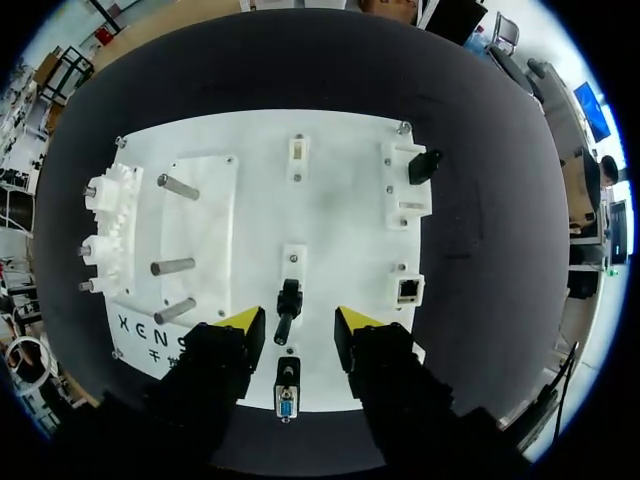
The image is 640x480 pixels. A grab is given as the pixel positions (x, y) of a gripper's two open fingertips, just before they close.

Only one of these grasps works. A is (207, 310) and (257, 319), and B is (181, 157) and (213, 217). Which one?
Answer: B

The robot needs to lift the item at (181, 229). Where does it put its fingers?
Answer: [[143, 206], [245, 162]]

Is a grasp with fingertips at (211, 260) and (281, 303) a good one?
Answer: No

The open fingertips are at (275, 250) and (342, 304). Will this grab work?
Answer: No

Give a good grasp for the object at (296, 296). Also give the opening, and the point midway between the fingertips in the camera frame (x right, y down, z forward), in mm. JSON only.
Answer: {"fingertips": [[256, 300], [318, 303]], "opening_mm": 32, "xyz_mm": [-11, 35, 104]}

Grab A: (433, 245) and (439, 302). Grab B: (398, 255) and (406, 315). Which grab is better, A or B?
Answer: B

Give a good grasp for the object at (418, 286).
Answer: [[372, 286], [425, 282]]

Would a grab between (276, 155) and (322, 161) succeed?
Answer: Yes

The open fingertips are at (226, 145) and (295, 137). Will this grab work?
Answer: No

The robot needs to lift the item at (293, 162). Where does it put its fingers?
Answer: [[275, 155], [323, 161]]

